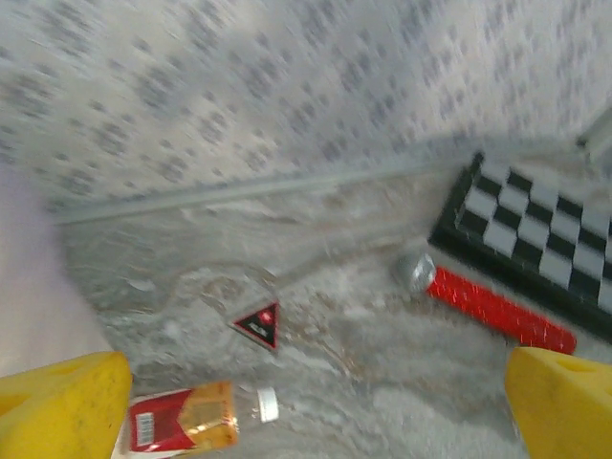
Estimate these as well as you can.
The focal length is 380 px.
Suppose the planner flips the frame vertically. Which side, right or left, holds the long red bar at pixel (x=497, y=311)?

right

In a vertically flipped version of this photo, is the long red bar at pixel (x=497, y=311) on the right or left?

right

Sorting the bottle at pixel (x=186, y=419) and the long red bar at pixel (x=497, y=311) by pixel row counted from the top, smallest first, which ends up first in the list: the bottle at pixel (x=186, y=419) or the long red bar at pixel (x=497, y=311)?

the long red bar

